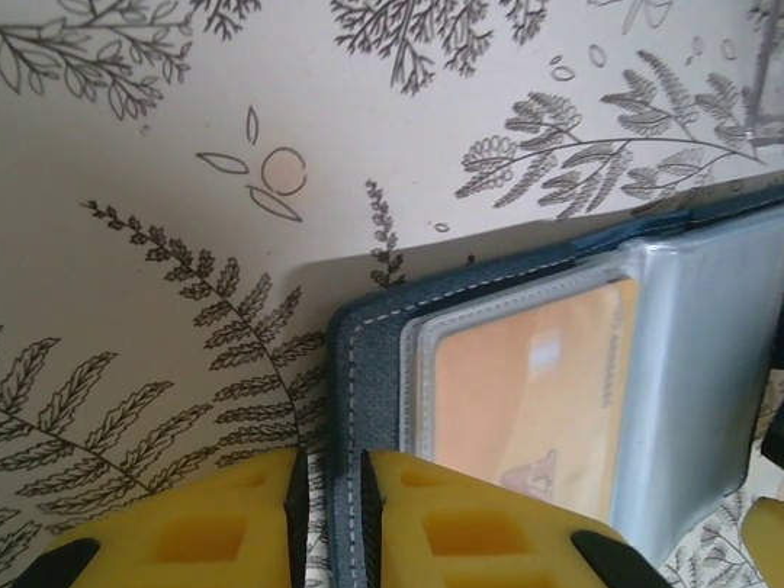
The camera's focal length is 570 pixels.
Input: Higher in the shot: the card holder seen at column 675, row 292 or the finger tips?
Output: the card holder seen at column 675, row 292
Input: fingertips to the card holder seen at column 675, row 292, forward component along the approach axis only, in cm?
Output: 4.4
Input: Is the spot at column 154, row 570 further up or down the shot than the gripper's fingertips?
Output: down
